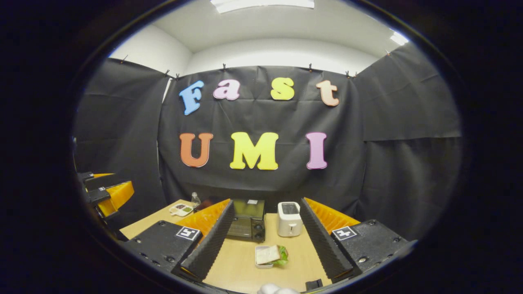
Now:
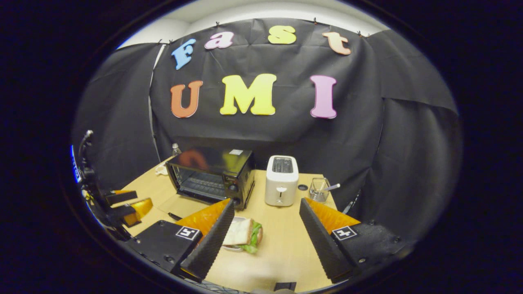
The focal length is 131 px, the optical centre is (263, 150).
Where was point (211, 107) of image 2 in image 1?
[222, 161]
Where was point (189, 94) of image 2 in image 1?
[200, 145]
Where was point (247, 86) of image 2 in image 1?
[254, 144]
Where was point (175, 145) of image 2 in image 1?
[194, 194]
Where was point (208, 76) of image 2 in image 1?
[218, 129]
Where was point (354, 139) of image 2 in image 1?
[342, 180]
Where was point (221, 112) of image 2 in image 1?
[231, 166]
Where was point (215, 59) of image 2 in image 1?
[224, 111]
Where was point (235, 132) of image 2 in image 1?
[243, 183]
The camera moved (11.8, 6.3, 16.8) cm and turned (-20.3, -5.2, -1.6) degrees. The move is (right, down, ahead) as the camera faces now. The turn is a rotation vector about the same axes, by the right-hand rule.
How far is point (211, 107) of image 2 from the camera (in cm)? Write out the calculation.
Same point in image 1: (222, 161)
Lens distortion: too large to triangulate
Estimated depth ≈ 75.6 cm
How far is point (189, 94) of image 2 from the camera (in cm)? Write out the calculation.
Same point in image 1: (200, 145)
Lens distortion: too large to triangulate
Estimated depth ≈ 72.5 cm
